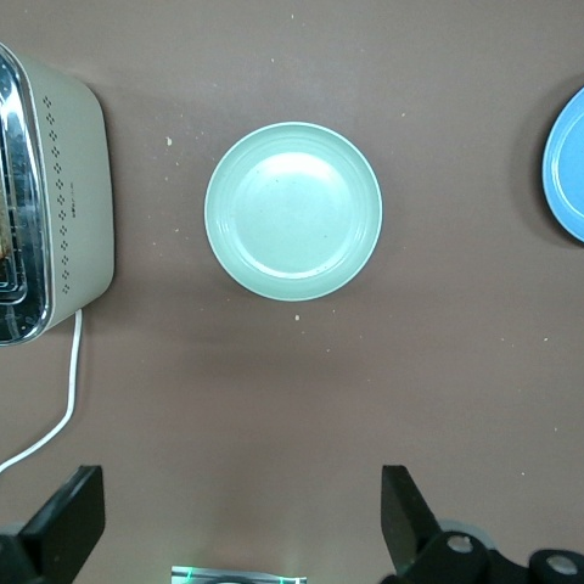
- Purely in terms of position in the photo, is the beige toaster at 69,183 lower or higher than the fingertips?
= higher
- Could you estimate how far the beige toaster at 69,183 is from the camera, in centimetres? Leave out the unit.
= 42.3
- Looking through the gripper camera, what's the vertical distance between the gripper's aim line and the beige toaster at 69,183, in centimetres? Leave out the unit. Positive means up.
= +14.2
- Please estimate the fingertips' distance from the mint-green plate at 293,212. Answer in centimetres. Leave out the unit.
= 41.6
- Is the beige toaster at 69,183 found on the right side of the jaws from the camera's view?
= nope
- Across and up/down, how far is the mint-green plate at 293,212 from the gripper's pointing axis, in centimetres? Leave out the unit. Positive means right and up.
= +3.2, +12.7
